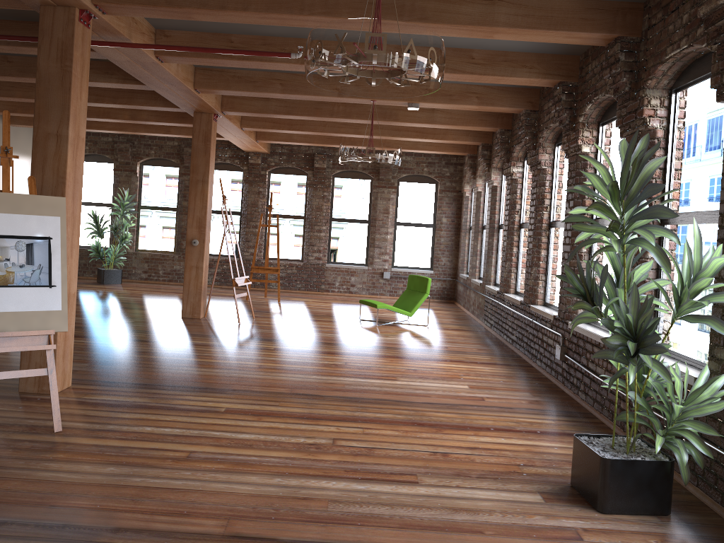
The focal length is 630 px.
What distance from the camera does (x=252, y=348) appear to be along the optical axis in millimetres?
7418

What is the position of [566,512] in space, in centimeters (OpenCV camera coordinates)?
(111, 147, 341)

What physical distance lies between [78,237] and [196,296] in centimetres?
423

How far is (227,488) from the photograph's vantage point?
344 centimetres

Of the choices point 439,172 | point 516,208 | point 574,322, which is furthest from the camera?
point 439,172

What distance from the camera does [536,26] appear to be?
4.92m

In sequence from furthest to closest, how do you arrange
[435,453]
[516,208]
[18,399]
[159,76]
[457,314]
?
[457,314] → [516,208] → [159,76] → [18,399] → [435,453]

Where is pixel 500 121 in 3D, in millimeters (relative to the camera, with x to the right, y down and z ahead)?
(2055, -1803, 9310)

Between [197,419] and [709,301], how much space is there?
3443mm

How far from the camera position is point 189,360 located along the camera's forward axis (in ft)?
21.4

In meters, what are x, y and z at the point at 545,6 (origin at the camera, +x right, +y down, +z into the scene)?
(1.44, -1.86, 4.92)

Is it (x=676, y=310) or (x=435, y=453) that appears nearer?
(x=676, y=310)

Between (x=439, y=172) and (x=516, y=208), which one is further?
(x=439, y=172)

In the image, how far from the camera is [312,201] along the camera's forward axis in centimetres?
1419

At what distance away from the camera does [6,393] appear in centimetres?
495

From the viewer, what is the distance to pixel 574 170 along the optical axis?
21.2 feet

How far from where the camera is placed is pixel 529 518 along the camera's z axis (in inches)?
130

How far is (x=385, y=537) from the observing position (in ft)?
9.83

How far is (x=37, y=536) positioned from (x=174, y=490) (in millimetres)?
725

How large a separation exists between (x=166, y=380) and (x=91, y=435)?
1.56m

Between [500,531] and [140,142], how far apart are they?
13.0 metres

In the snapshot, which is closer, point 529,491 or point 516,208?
point 529,491

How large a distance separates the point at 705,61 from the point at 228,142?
11.3m
